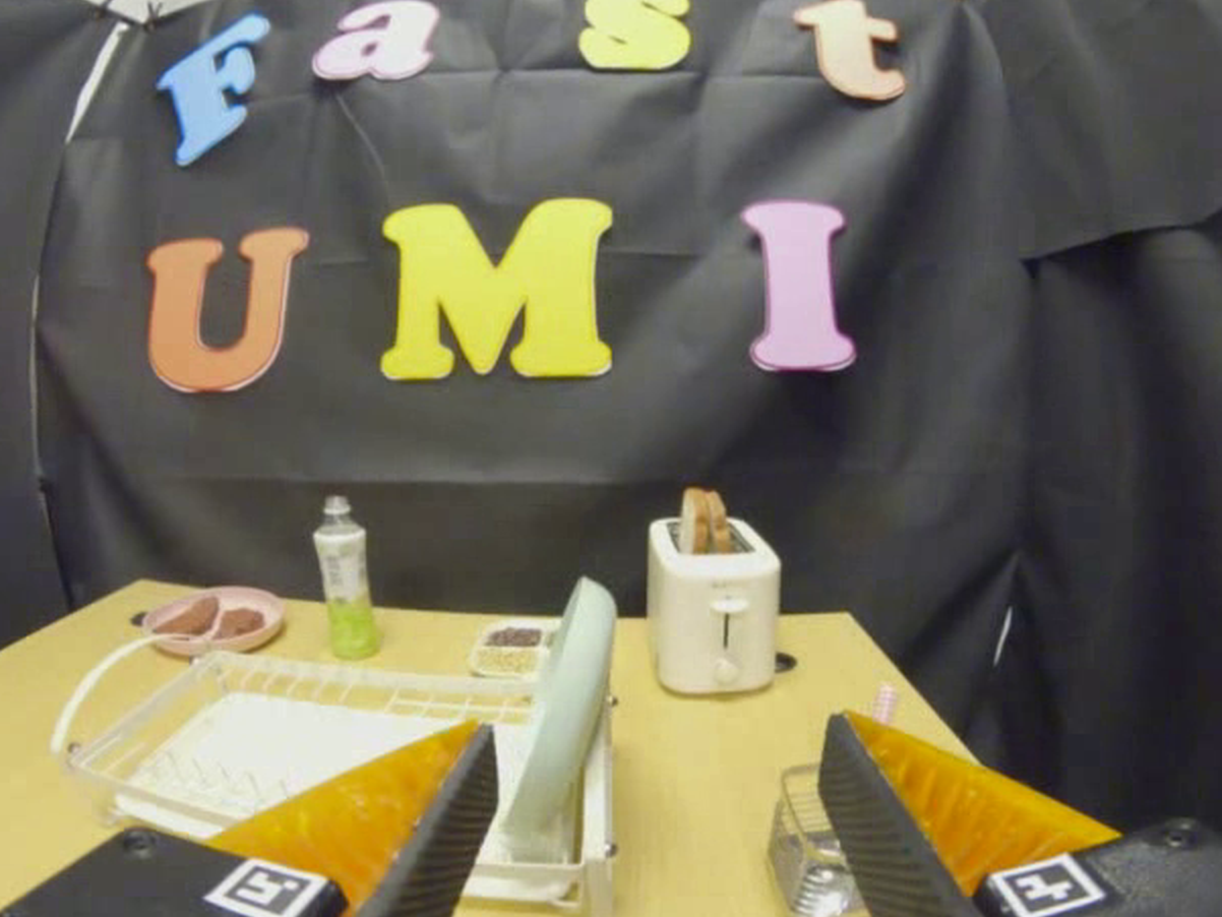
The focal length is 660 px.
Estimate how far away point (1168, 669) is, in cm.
58.1
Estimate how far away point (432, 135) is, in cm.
85.3
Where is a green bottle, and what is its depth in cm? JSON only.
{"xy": [342, 580], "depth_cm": 68.1}
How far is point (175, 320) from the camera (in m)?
0.831
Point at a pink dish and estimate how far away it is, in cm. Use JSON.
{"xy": [212, 619], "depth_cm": 70.6}
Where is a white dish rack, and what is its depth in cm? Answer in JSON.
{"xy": [299, 724], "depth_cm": 48.7}
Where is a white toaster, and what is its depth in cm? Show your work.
Pixel: (712, 602)
Endpoints: (647, 597), (779, 597)
Size in the image = 779 − 647 = 132 px
Physical size ≈ 13.2 cm
Depth = focal length × physical size ÷ size in the image = 660 × 13.2 ÷ 132 = 66.0 cm
